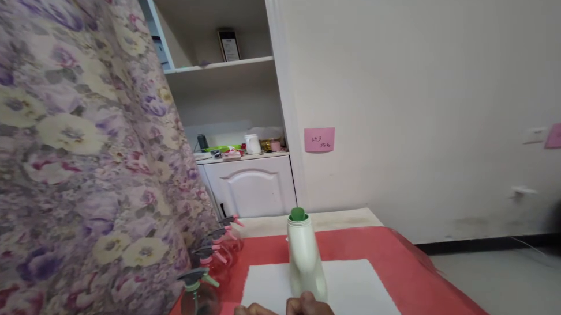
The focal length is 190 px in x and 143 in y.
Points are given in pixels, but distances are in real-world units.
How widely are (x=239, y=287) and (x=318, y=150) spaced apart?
738mm

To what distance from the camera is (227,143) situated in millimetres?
1211

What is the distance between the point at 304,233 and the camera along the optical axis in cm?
43.3

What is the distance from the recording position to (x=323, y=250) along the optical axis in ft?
2.072

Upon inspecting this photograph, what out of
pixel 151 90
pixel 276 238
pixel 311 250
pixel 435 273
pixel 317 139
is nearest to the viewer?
pixel 311 250

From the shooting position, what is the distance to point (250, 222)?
84.7 cm

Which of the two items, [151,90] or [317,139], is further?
[317,139]

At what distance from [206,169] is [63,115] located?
0.566 meters

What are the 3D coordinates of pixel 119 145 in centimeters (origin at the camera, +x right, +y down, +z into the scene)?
(-36.1, -3.5, 41.6)

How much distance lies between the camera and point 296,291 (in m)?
0.403

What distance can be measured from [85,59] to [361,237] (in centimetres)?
101.3

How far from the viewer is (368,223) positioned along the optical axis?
80.7 centimetres

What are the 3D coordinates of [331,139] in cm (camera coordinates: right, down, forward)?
(23.0, -10.7, 87.9)

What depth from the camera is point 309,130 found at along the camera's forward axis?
866mm

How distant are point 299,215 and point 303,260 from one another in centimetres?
13.0

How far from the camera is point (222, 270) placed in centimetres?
48.6

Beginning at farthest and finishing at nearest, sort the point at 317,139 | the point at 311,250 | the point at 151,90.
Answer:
1. the point at 317,139
2. the point at 151,90
3. the point at 311,250

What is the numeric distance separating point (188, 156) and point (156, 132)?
15.6 centimetres

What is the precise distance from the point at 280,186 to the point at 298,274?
570 millimetres

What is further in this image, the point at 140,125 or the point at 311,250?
the point at 140,125

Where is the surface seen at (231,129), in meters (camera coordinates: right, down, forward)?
(-0.321, -0.232, 1.240)

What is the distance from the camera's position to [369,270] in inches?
20.10

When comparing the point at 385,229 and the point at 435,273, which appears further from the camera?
the point at 385,229
